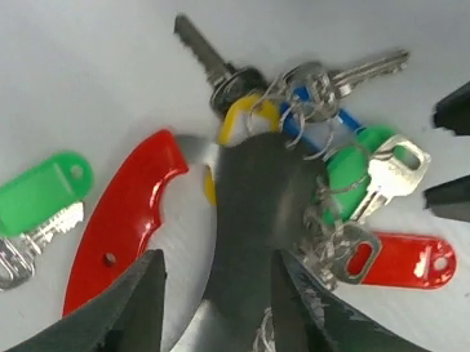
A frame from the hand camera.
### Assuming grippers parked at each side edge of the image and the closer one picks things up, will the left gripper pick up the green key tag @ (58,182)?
yes

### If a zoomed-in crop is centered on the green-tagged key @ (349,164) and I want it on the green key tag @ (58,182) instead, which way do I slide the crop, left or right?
left

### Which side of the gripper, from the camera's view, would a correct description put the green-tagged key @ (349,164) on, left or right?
right

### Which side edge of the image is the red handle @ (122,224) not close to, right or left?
right

